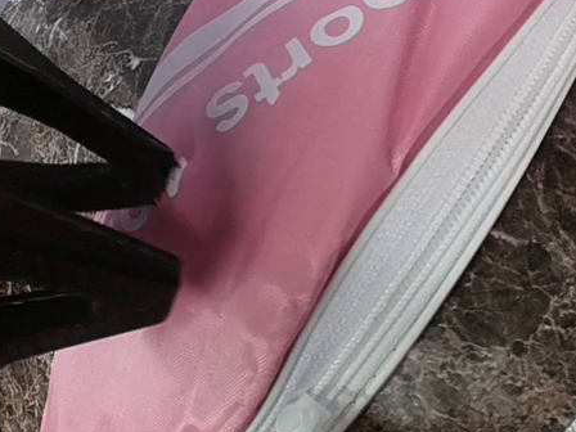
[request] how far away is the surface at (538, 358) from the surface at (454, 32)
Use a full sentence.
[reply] The vector from the surface at (454, 32) to the surface at (538, 358) has a length of 0.077 m.
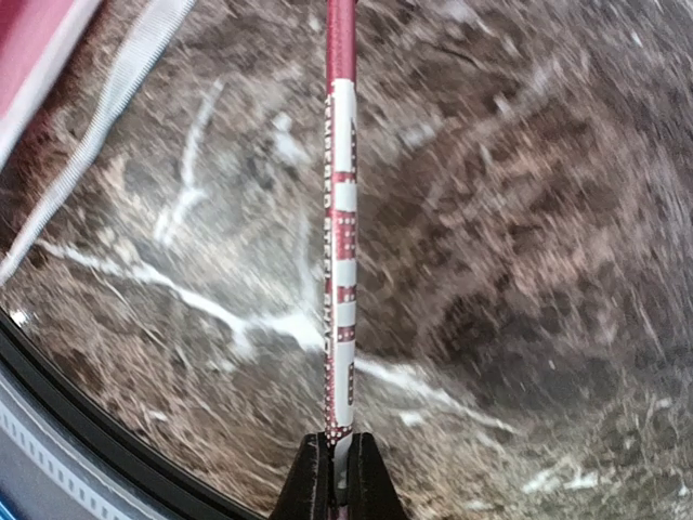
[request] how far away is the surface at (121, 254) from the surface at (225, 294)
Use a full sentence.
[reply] The vector from the surface at (225, 294) to the surface at (121, 254) has a length of 0.054 m.
